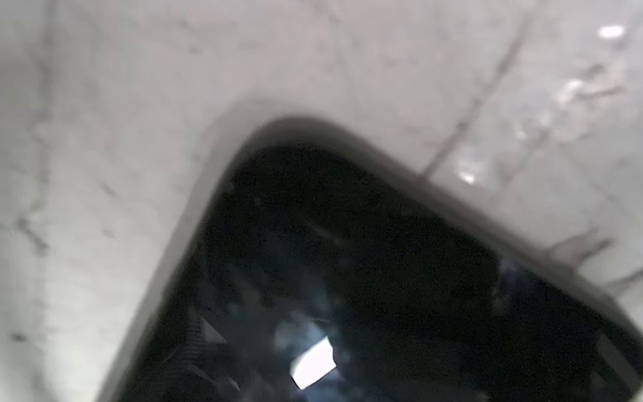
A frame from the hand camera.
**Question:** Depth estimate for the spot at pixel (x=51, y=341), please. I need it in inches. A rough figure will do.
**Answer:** That's 3 inches.

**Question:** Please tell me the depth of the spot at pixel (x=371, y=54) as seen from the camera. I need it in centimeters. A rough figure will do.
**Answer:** That's 6 centimeters.

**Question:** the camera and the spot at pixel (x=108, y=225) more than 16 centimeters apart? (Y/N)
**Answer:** N.

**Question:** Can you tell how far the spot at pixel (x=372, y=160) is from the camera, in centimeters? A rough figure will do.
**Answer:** Maybe 7 centimeters.

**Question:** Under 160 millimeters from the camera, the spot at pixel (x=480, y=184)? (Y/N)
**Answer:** Y.

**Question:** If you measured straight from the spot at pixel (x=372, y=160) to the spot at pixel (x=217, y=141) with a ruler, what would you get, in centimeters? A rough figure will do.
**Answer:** Close to 2 centimeters.

